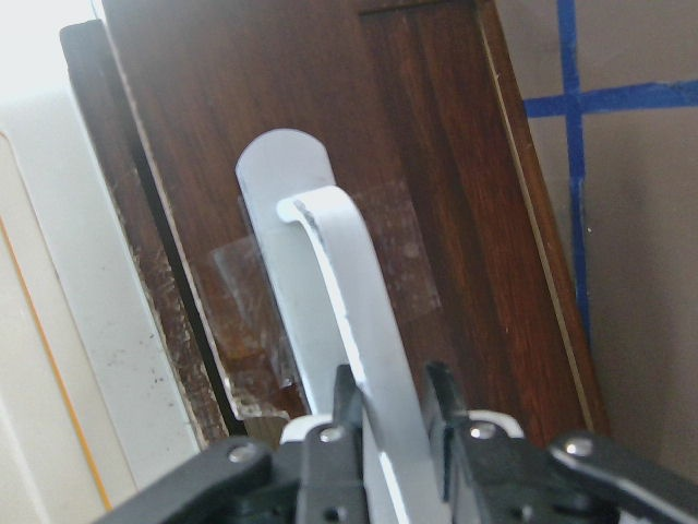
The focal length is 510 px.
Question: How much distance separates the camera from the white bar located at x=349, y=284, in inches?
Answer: Approx. 5 in.

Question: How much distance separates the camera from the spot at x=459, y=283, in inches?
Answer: Approx. 10 in.

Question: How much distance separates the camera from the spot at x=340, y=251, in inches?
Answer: Approx. 5 in.

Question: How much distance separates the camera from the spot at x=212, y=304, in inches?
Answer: Approx. 6 in.

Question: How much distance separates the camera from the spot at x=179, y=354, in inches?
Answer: Approx. 8 in.

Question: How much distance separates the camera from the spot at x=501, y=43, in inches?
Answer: Approx. 10 in.

